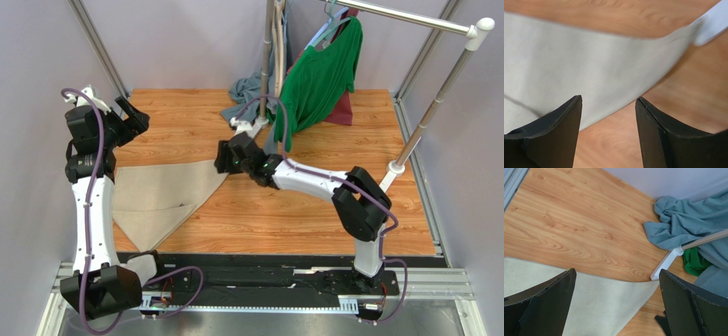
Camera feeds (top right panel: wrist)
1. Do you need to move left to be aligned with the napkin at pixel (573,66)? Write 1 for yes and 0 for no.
1
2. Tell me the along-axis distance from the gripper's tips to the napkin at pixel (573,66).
roughly 131 millimeters
